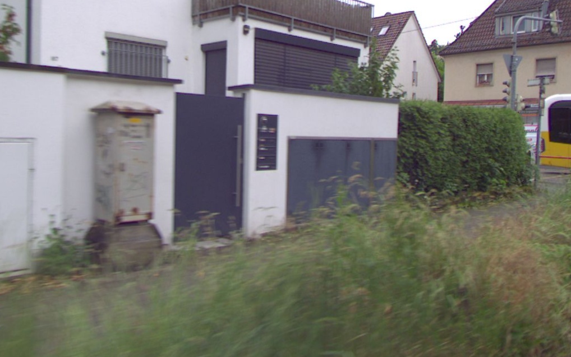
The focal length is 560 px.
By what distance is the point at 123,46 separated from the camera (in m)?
12.5

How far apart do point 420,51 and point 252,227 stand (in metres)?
46.2

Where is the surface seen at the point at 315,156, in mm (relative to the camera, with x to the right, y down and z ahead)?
(413, -311, 8148)

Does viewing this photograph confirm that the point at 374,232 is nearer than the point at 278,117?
No

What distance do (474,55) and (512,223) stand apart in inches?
1451

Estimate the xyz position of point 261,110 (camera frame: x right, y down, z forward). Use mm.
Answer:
(-332, -860, 7316)

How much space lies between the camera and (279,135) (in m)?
7.53

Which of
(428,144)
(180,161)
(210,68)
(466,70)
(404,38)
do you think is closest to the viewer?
(180,161)

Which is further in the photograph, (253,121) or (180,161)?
(253,121)

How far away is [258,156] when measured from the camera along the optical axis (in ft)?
23.8

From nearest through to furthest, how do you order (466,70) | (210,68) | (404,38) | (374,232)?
(374,232) → (210,68) → (466,70) → (404,38)

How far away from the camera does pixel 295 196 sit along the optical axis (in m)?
7.89

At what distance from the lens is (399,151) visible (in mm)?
9907

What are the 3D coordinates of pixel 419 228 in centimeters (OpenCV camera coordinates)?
(193, 70, 854)

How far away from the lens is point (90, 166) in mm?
5571

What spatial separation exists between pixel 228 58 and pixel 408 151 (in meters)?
5.07

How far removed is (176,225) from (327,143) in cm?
283

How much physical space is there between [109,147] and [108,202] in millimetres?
526

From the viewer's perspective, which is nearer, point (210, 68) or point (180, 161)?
point (180, 161)

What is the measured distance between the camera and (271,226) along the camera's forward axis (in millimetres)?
7596

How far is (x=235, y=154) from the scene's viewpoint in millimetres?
7077

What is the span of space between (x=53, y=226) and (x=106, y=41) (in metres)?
7.91

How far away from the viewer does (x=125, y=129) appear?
5270 millimetres
